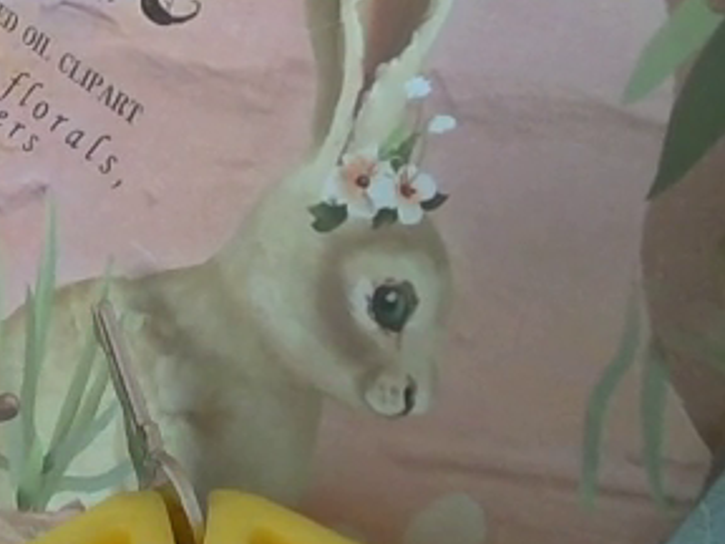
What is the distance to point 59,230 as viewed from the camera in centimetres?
10.5

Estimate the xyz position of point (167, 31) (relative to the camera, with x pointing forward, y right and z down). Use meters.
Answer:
(0.098, -0.020, -0.025)

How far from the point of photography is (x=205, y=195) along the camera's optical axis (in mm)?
97

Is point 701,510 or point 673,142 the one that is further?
point 701,510

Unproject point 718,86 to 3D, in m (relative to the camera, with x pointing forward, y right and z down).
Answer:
(0.081, 0.027, -0.015)

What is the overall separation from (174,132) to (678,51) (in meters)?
0.047

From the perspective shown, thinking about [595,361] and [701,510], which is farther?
[701,510]

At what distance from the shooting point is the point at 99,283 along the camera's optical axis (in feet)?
0.338

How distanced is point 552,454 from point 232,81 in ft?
0.147

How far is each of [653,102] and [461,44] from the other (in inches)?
0.65

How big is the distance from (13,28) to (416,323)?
5.7 cm

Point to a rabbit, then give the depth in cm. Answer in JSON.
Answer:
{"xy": [348, 298], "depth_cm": 9.3}

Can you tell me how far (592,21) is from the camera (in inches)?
3.31

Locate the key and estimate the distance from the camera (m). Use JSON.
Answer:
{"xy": [139, 424], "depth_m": 0.102}

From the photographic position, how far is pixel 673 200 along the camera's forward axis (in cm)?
8.3

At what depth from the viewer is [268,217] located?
3.73 inches

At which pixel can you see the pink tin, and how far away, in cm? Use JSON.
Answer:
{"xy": [212, 84], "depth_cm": 9.6}

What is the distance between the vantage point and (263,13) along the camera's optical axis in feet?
0.309

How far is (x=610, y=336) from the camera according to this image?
0.280 ft

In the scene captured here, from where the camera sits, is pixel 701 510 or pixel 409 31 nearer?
pixel 409 31
